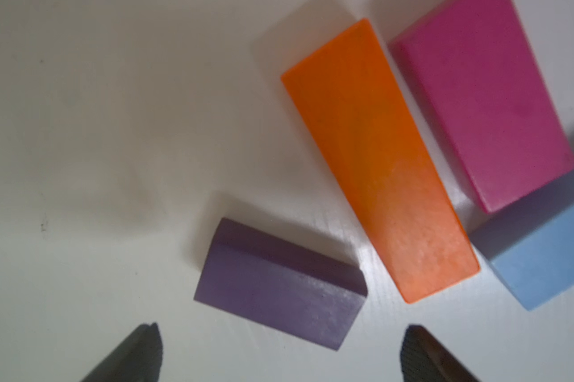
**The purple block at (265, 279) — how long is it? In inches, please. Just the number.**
2.3

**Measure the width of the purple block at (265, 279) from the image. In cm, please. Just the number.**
3.1

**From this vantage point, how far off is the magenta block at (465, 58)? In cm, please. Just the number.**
8.1

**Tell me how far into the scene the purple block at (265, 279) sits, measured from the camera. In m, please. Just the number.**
0.109

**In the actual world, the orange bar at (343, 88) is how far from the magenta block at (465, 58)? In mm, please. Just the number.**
33

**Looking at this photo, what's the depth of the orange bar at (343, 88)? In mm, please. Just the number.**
86

